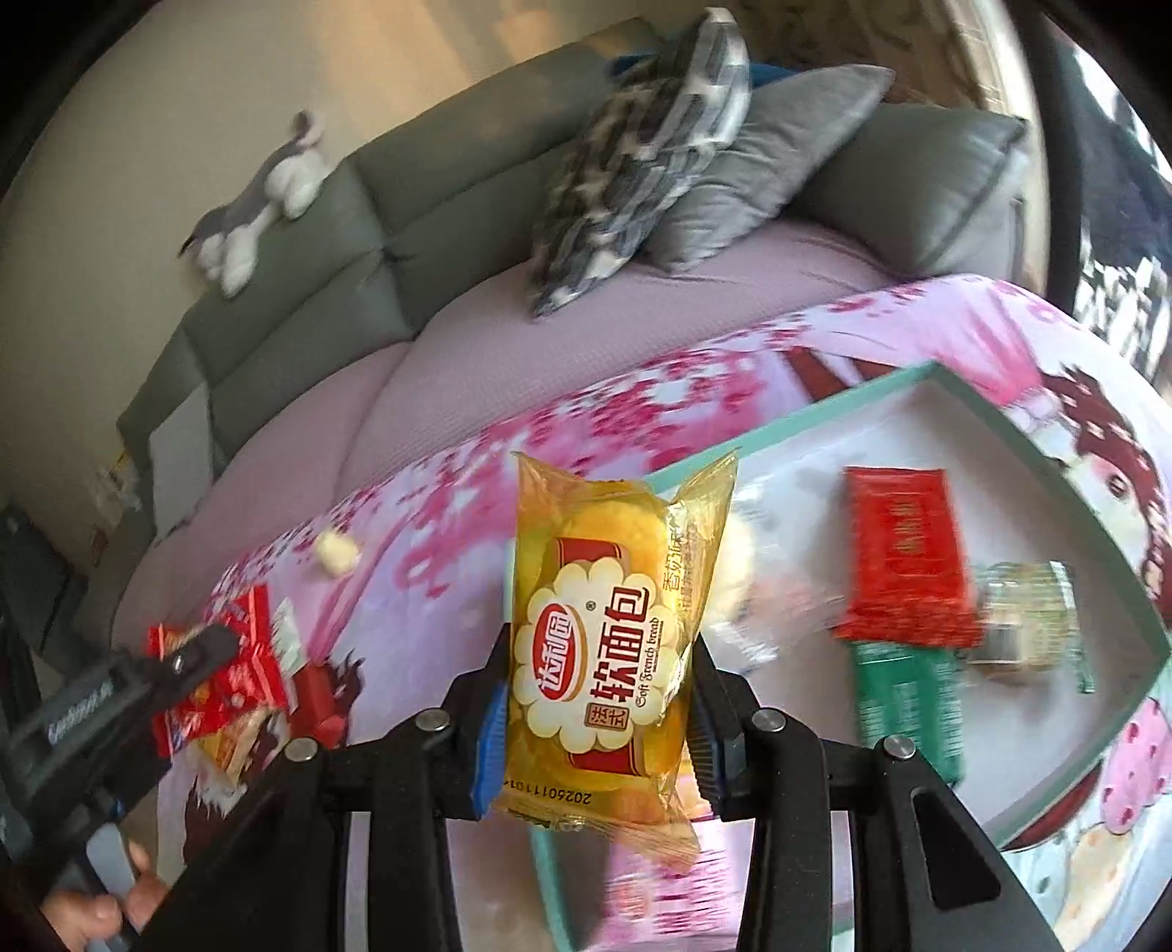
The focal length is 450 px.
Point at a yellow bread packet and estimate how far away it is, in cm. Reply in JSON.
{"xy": [612, 576], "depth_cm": 9.5}
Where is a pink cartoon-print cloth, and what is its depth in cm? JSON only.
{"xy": [417, 613], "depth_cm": 29.4}
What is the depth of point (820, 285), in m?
0.366
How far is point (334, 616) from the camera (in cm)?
33.1
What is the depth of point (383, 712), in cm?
25.0
